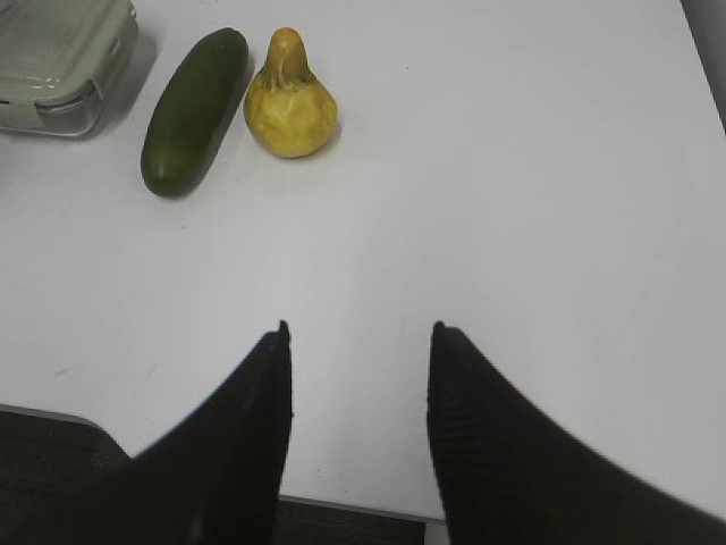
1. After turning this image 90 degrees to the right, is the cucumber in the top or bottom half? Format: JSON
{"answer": "top"}
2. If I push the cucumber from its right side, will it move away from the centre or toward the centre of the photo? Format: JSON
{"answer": "away from the centre"}
